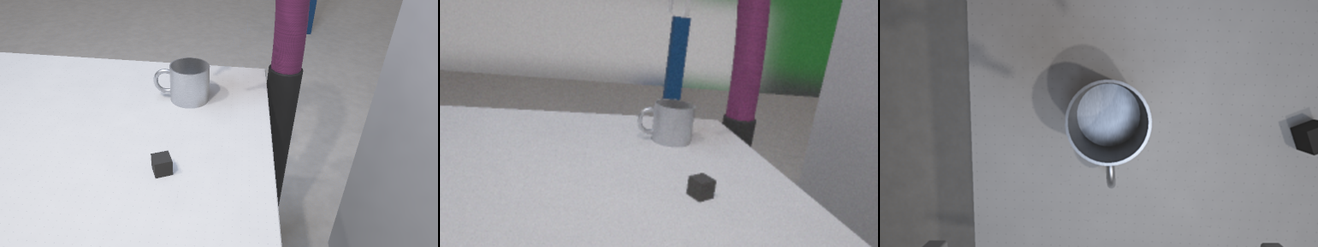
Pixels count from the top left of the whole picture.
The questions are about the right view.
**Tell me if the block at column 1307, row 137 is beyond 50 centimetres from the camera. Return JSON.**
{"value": false}

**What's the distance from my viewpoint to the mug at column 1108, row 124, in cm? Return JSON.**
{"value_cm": 35.3}

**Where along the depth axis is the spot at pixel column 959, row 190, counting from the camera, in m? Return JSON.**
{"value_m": 1.129}

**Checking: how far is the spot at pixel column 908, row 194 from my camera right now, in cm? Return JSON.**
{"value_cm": 114.0}

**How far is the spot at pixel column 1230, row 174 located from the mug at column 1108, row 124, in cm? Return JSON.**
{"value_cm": 17.6}

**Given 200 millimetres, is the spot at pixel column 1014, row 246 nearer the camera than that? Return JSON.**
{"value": false}

